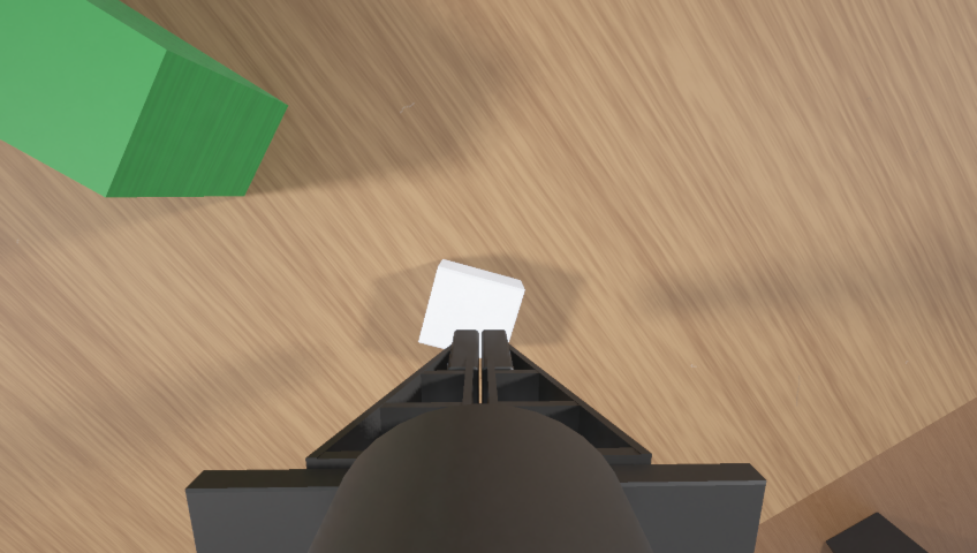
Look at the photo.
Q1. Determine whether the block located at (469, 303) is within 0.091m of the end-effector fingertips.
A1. yes

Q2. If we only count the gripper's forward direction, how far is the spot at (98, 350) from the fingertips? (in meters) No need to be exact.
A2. approximately 0.06m

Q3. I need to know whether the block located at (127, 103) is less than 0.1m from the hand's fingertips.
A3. no

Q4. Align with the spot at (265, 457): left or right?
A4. left

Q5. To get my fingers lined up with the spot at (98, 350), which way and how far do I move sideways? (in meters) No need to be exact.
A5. left: 0.22m

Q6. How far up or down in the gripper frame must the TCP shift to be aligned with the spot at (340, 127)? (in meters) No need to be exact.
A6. up: 0.10m

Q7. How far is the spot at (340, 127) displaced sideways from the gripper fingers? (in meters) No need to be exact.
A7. left: 0.07m

